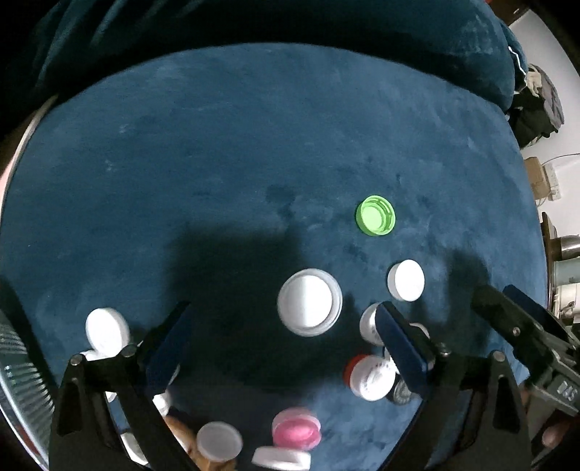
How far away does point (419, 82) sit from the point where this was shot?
25.7 cm
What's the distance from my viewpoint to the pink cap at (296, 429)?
10.8 cm
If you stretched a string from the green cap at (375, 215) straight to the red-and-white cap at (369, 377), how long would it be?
12.3 cm
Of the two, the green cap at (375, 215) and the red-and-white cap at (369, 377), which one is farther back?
the green cap
